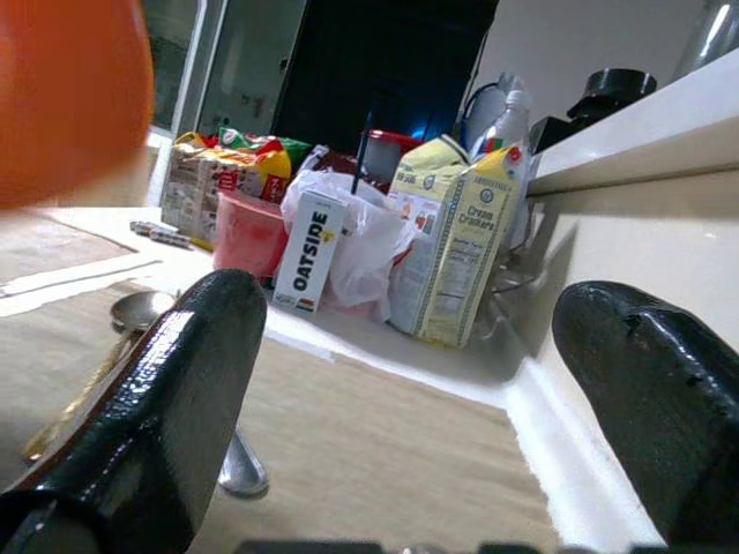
The longest side of the small carton at pixel [319, 219] is approximately 11.4 cm.
The width of the small carton at pixel [319, 219] is 4.6 cm.
The camera sees the small carton at pixel [319, 219] at a depth of 44.0 cm.
